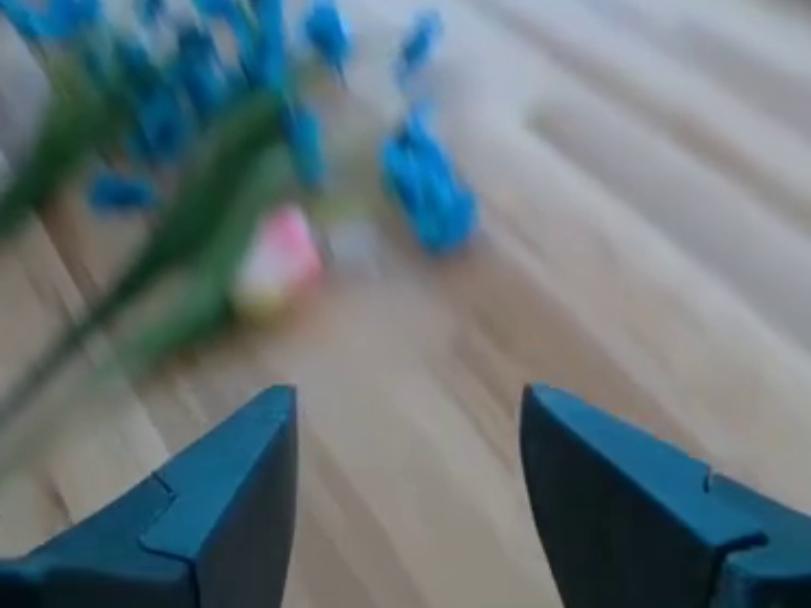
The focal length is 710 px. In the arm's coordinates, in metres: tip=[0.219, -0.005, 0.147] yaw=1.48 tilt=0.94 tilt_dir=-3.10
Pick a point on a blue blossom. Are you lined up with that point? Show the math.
Blue blossom: pixel (323, 27)
Going straight down, the gripper lands at: (472, 600)
Gap right in the picture ≈ -0.051 m
Gap up in the picture ≈ 0.267 m
Picture right, in the arm's axes = (cos(yaw), sin(yaw)) = (cos(1.48), sin(1.48)) = (0.091, 0.996)
Picture up, in the arm's axes = (-sin(yaw), cos(yaw)) = (-0.996, 0.091)
Move = gap right * picture right + gap up * picture up = -0.051 * (0.091, 0.996) + 0.267 * (-0.996, 0.091) = (-0.271, -0.026) m
Goal = tip + move = (0.219, -0.005) + (-0.271, -0.026) = (-0.052, -0.031) m
Length of the move = sqrt((-0.271)^2 + (-0.026)^2) = 0.272 m
Lined up (within 0.02 m)? 0.272 >= 0.02, so no
